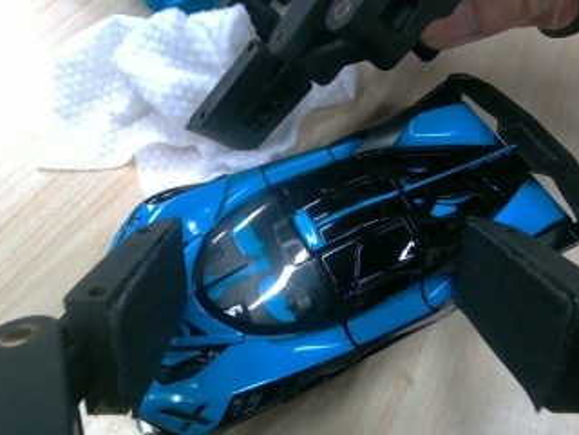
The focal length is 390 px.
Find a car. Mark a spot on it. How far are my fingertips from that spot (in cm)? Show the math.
Where the fingertips would meet: pixel (317, 244), depth ≈ 11.4 cm
Car: pixel (322, 232), depth ≈ 10.4 cm
Ahead = object depth - fingertip depth = 10.4 - 11.4 = -1.0 cm
Right of the fingertips ≈ 0.1 cm
Down from the fingertips ≈ -0.4 cm
Total distance = sqrt(ahead^2 + right^2 + down^2) = sqrt((-1.0)^2 + 0.1^2 + (-0.4)^2) = 1.1 cm
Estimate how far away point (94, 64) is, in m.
0.15
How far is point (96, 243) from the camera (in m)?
0.13
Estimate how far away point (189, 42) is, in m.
0.13
